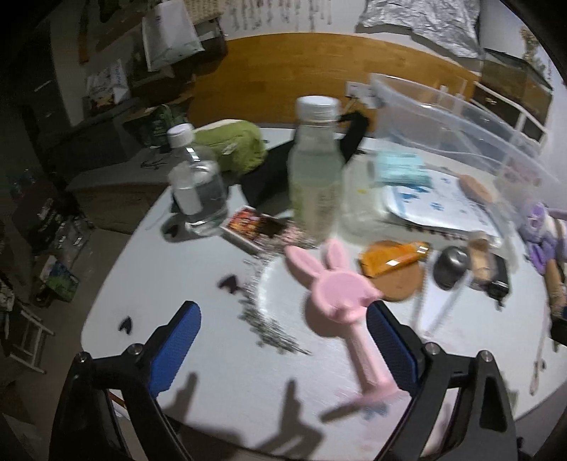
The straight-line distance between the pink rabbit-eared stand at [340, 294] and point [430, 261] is 16.8 centimeters.
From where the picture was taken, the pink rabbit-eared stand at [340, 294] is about 23.2 centimeters away.
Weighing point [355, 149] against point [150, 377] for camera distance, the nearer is point [150, 377].
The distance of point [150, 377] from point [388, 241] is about 31.8 centimeters.
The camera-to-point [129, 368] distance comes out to 5.4 centimeters.
